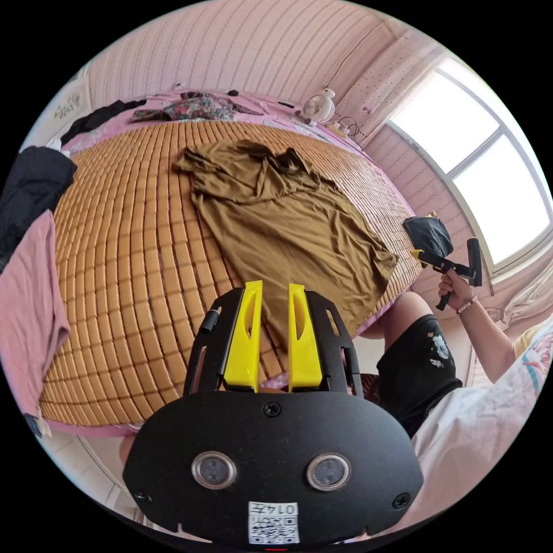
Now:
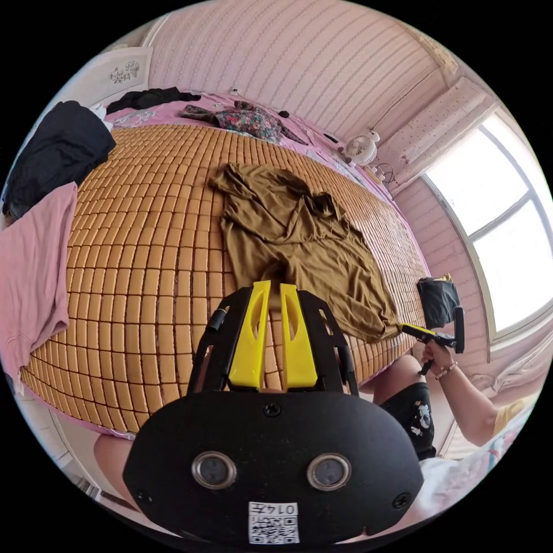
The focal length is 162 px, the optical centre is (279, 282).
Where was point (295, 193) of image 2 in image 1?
[257, 158]
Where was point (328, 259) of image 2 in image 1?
[304, 209]
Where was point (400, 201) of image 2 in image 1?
[371, 151]
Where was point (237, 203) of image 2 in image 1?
[203, 177]
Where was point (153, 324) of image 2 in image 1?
[147, 301]
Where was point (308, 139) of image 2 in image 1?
[262, 110]
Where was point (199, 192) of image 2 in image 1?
[165, 178]
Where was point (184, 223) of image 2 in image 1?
[157, 207]
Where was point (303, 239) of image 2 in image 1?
[275, 195]
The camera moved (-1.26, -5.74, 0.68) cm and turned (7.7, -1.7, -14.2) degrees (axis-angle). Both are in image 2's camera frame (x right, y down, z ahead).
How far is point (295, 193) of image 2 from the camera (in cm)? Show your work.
Match in image 1: (257, 158)
Lens distortion: too large to triangulate
Depth ≈ 46.6 cm
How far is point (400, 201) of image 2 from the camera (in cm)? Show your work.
Match in image 1: (371, 151)
Lens distortion: too large to triangulate
Depth ≈ 163.5 cm
